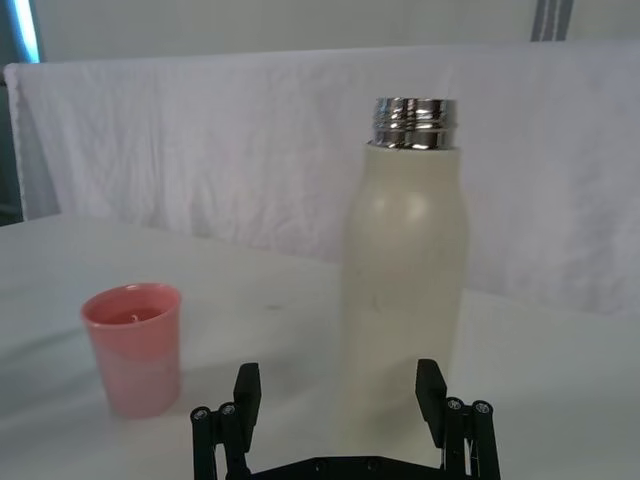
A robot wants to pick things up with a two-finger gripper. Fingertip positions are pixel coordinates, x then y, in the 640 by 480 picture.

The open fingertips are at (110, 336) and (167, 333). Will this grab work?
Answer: No

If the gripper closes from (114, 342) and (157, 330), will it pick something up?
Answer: No

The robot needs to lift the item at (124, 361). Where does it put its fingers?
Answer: [[69, 352], [197, 324]]

